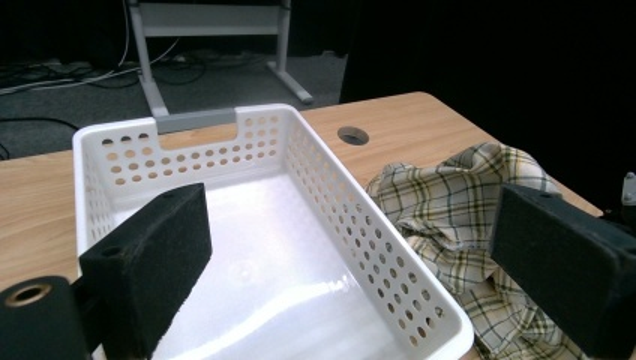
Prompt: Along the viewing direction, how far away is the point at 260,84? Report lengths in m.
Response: 1.838 metres

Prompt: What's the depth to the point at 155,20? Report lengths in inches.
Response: 59.2 inches

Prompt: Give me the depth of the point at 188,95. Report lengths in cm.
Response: 163.4 centimetres

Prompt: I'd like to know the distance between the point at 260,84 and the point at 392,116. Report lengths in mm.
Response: 1416 millimetres

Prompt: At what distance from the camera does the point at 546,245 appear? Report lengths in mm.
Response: 76 millimetres

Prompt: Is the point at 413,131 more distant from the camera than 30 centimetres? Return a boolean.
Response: True

